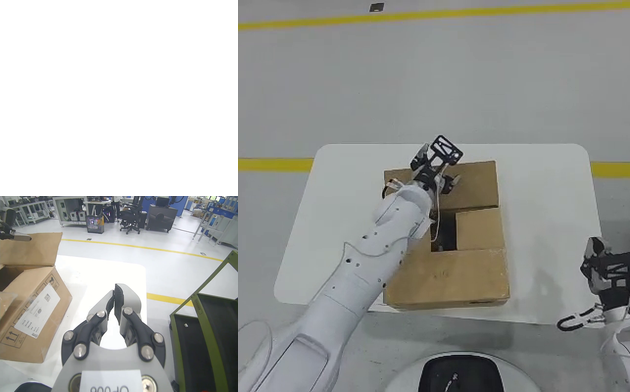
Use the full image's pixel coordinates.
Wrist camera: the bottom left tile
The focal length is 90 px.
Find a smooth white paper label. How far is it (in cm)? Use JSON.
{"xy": [36, 311], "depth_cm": 22.5}
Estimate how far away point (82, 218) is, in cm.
287.0
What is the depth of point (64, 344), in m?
0.064
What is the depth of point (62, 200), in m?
2.578
